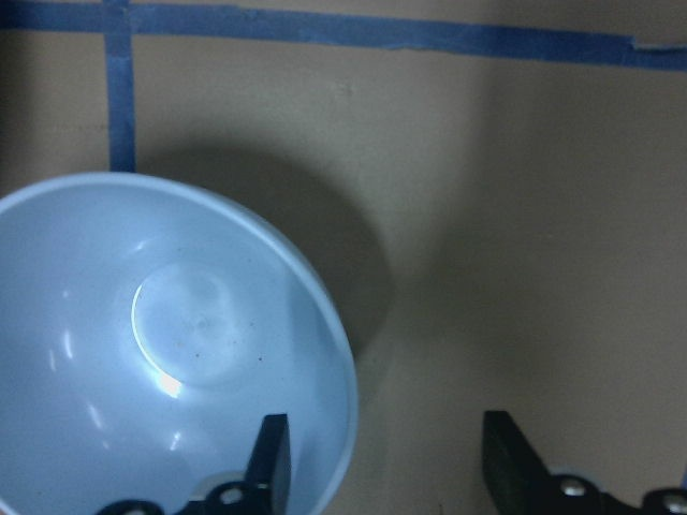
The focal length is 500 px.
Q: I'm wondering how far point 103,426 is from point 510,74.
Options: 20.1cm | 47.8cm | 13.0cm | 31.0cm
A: 20.1cm
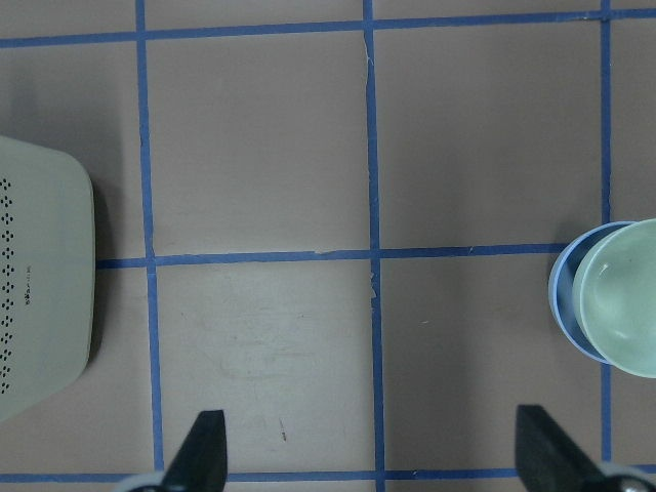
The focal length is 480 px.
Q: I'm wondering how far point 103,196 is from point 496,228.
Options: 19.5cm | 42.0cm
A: 42.0cm
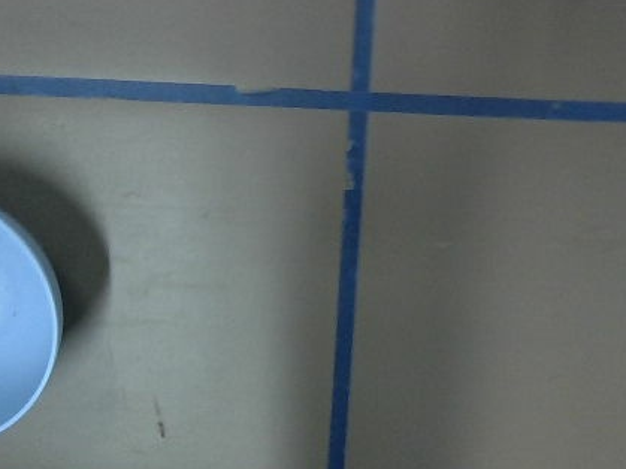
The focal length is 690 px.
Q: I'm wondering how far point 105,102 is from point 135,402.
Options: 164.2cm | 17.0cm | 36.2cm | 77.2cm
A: 17.0cm
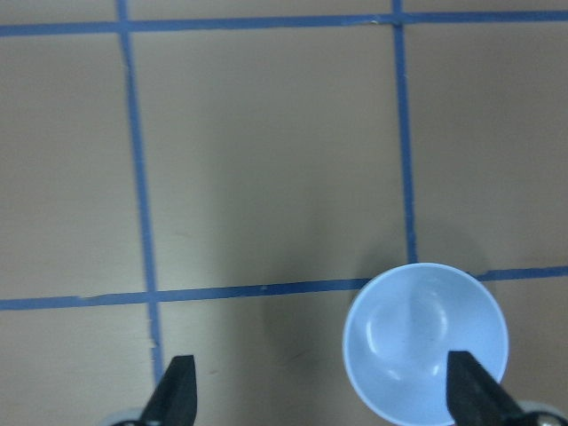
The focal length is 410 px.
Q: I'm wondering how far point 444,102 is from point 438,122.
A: 1.9cm
